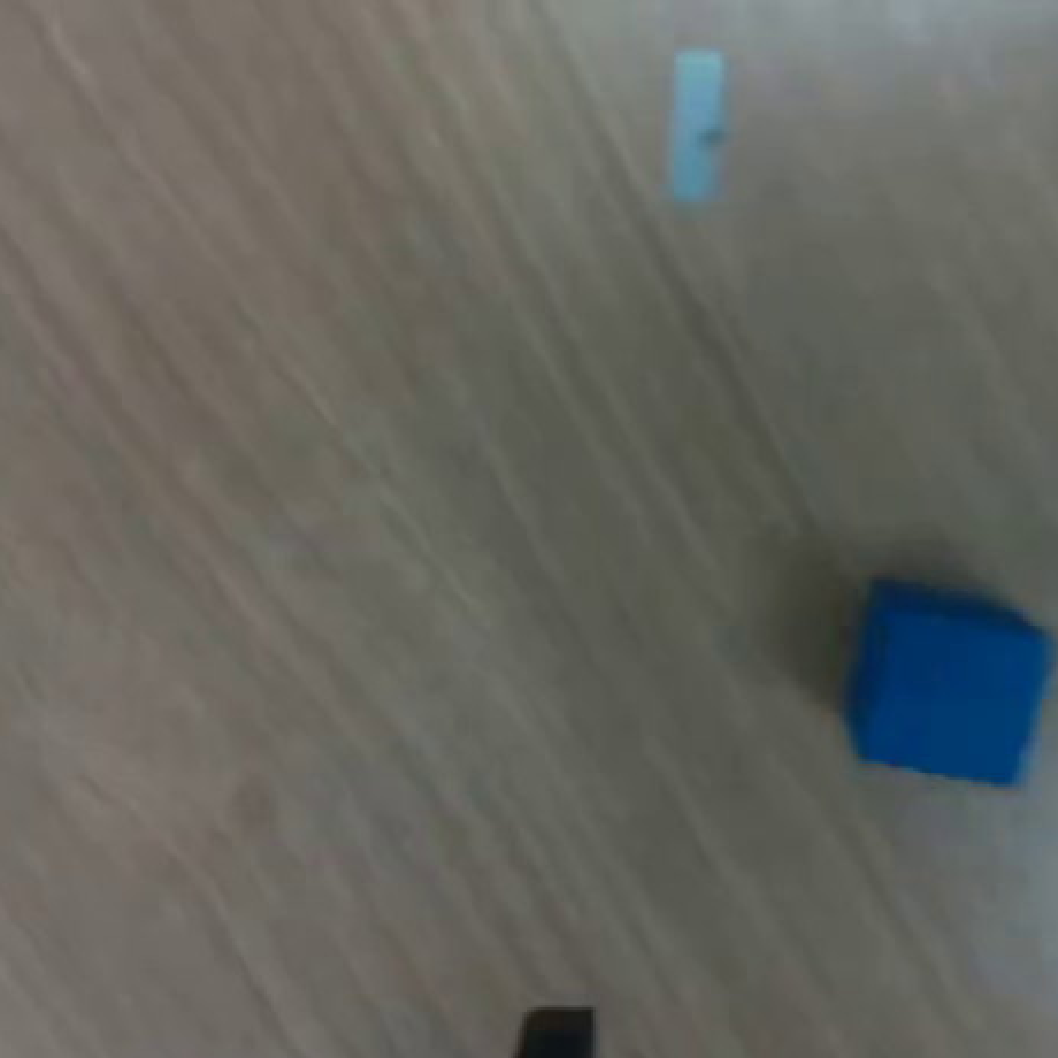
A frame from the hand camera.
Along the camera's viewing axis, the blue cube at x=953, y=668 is 21cm out.
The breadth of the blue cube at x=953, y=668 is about 3cm.
